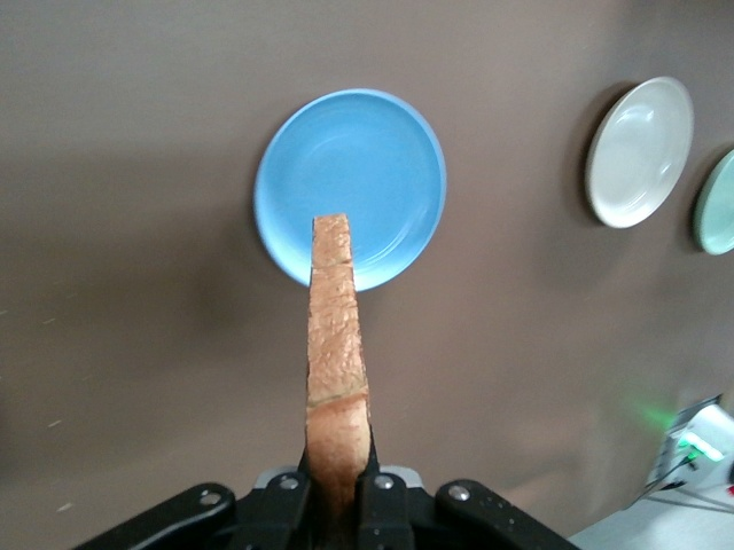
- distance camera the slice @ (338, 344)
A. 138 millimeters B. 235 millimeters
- A
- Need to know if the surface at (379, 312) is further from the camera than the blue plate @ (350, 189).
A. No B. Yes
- B
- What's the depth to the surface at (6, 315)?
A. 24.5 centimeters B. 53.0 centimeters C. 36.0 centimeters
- C
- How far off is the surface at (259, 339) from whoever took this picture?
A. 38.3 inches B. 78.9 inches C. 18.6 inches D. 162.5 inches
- C
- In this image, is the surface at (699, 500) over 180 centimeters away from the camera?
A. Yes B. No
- B
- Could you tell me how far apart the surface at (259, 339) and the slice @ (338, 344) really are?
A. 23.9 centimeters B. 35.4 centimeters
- B
